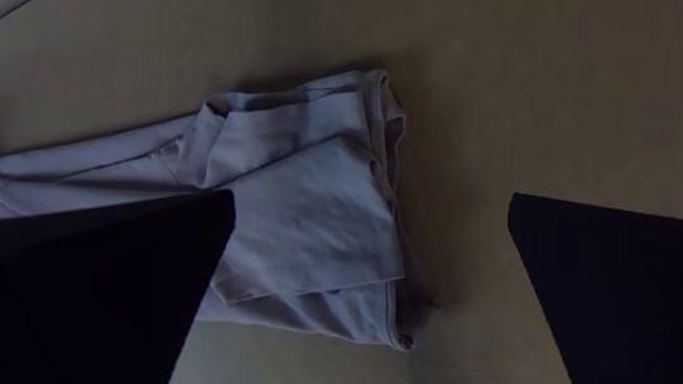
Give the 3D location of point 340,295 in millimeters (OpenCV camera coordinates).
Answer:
(-2, 82, 338)

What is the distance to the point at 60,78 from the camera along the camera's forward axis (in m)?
0.46

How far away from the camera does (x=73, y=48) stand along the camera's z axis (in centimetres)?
44.9

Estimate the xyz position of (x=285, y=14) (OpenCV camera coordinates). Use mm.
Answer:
(-52, -157, 367)

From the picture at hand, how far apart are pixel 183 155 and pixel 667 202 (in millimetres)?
422

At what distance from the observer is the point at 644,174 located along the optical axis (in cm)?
29.0

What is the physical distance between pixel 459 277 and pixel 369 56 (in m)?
0.20

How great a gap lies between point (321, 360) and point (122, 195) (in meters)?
0.25

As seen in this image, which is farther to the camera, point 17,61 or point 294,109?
point 17,61

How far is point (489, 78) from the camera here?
0.32 m

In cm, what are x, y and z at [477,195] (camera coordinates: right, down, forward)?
(10.5, 0.5, 33.0)

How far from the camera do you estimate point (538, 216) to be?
90mm

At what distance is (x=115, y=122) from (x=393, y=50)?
1.002 feet

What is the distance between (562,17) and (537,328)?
25.7 cm

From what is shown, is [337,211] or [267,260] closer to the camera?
[337,211]

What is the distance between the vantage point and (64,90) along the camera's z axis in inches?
17.83

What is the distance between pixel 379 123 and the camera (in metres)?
0.33

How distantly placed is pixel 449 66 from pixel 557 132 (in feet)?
0.34

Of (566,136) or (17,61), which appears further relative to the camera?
(17,61)

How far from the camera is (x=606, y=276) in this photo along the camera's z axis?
0.07 m

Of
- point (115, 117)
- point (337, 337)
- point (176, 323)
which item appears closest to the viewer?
point (176, 323)

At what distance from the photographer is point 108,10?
43.1cm

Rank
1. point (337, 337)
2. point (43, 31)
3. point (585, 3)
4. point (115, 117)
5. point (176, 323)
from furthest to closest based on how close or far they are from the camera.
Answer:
point (43, 31)
point (115, 117)
point (337, 337)
point (585, 3)
point (176, 323)
